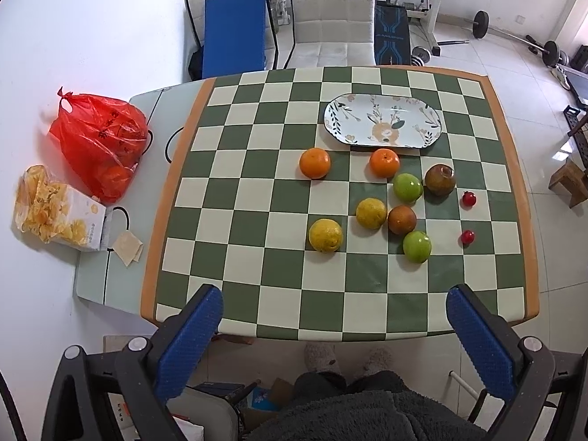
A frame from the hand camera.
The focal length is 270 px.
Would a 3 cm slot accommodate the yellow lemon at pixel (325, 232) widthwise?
Nope.
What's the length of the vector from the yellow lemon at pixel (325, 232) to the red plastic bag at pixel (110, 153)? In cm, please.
Looks like 56.3 cm.
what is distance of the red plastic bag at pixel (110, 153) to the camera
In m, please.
That's 0.495 m.
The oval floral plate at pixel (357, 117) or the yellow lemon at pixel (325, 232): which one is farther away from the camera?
The oval floral plate, by depth.
